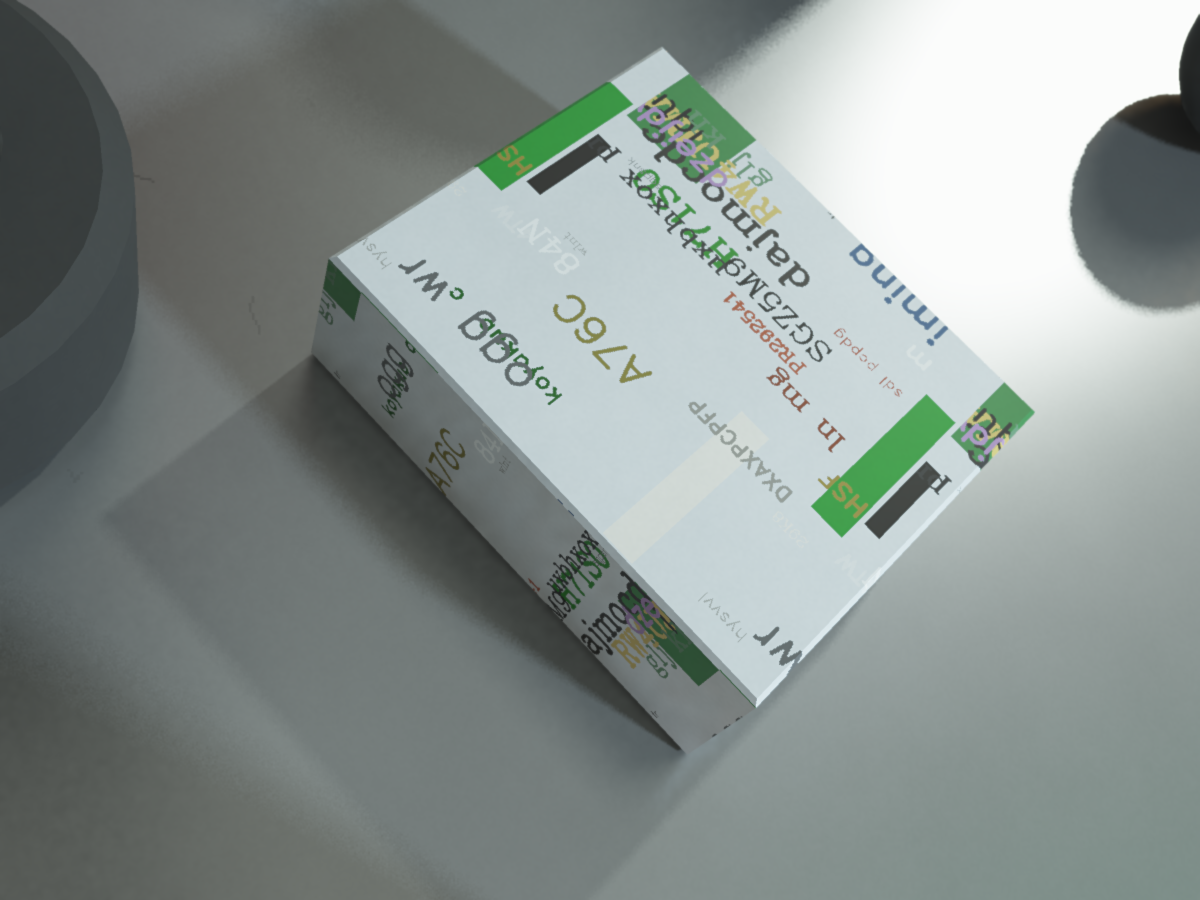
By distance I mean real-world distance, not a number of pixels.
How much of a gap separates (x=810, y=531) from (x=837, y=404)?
2.3cm

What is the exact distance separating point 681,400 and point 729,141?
0.167 feet

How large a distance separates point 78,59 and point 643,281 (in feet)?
0.286

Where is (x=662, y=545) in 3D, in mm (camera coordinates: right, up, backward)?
(9, -13, -188)

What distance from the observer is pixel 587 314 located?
0.200 metres

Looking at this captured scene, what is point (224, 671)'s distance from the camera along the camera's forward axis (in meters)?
0.193

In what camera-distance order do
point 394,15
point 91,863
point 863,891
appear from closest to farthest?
1. point 91,863
2. point 863,891
3. point 394,15

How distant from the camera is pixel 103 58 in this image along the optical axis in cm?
23.1

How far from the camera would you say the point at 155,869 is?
0.179m

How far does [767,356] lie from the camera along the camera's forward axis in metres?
0.206

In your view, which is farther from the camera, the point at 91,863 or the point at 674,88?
the point at 674,88

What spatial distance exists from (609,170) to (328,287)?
0.159ft

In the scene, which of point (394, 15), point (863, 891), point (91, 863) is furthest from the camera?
point (394, 15)

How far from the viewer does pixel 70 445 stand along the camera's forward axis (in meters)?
0.200

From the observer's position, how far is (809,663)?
0.219 metres

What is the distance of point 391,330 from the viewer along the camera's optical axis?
7.58 inches

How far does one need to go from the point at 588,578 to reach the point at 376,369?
4.5 centimetres

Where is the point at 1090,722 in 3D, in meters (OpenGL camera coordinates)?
(0.083, -0.046, -0.229)

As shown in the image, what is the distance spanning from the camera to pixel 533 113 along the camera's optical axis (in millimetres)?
252

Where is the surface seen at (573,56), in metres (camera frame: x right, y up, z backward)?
(-0.005, 0.076, -0.261)

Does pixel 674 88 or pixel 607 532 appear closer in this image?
pixel 607 532

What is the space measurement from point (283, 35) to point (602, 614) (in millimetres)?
123
